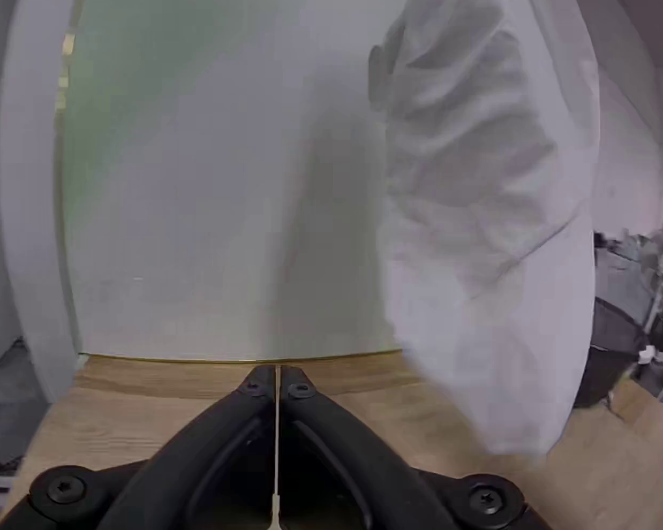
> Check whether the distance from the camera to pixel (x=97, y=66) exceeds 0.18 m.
yes
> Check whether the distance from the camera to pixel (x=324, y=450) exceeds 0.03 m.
yes
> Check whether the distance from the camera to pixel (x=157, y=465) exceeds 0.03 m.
yes
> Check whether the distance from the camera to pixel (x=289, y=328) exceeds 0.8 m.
no
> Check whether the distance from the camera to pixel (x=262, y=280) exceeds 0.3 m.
yes
